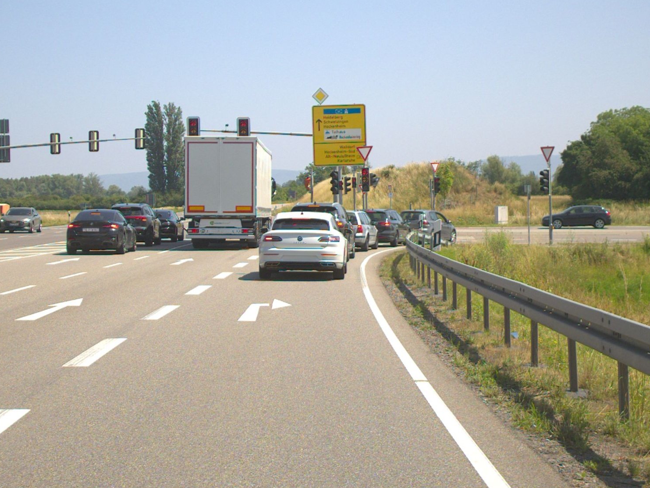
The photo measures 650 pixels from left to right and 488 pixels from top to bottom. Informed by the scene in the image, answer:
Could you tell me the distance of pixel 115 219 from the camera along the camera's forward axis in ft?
157

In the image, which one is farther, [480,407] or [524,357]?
[524,357]

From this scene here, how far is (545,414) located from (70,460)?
3.72m

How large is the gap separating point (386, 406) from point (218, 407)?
1.29 m

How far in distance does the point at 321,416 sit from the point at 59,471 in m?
2.79

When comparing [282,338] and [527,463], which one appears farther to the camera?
[282,338]

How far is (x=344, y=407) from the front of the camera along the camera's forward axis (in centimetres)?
1149

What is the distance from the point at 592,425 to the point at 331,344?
6.38 metres

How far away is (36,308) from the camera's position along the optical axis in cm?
2239

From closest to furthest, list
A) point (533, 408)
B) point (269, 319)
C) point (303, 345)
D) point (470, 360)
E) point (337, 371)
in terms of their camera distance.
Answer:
point (533, 408) → point (337, 371) → point (470, 360) → point (303, 345) → point (269, 319)

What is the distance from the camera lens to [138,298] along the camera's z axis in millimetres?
24678

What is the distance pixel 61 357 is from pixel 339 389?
3663 mm

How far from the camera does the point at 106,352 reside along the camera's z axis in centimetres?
1563

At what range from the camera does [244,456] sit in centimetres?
927

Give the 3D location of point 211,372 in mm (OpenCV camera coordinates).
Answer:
(-1044, 1181, 13843)

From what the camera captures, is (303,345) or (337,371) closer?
(337,371)

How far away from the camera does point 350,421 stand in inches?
426

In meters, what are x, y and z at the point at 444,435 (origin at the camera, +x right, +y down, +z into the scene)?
(0.80, 1.27, 10.10)

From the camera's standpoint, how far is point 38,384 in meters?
12.9

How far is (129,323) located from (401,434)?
32.4 ft

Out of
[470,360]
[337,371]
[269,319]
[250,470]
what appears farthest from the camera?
[269,319]

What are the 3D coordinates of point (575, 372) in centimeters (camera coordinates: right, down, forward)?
(229, 117, 1380)

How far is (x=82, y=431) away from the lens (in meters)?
10.2
